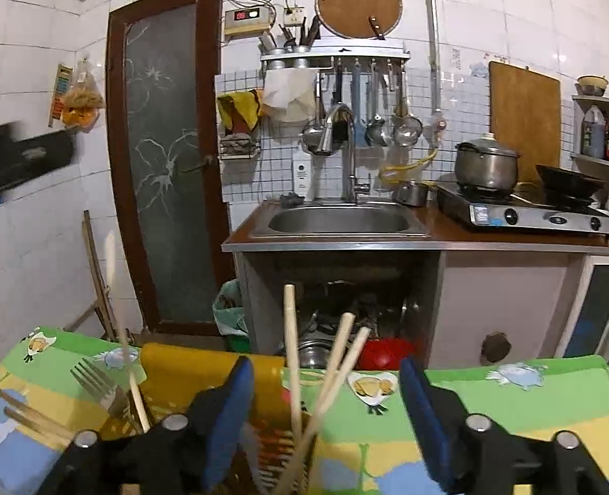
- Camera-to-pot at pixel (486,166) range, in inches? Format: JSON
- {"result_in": 36.6}
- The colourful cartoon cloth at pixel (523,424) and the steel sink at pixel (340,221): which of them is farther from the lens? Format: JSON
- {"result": "steel sink"}
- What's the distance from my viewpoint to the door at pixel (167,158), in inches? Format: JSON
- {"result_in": 55.9}
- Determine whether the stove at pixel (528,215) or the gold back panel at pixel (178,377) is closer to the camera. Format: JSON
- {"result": "gold back panel"}
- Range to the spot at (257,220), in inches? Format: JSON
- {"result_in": 43.0}
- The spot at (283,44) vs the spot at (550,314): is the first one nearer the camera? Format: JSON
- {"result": false}
